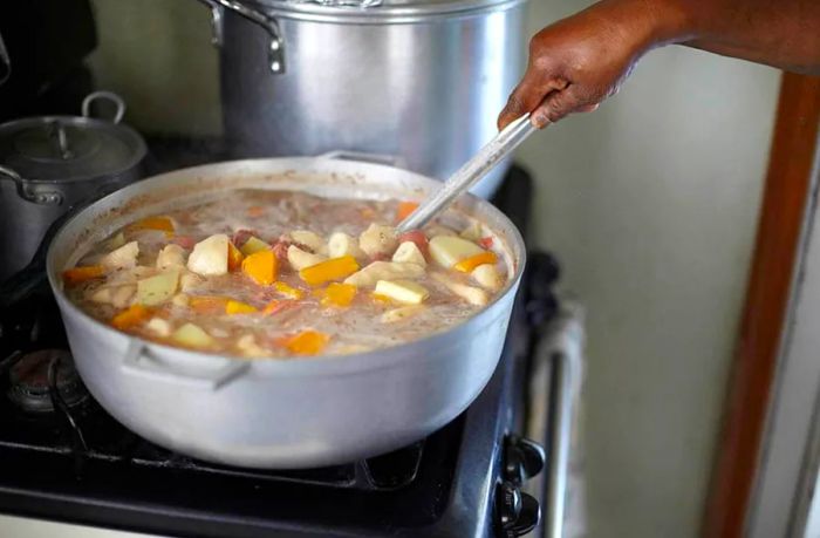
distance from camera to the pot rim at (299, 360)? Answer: Approximately 111.6 cm.
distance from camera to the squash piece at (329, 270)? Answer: Approximately 133.7 cm.
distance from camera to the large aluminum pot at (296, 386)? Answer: Approximately 113.2 cm.
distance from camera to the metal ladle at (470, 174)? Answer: Approximately 134.2 cm.
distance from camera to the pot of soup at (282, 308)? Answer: Approximately 127.6 cm.
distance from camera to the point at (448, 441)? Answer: Approximately 132.0 cm.
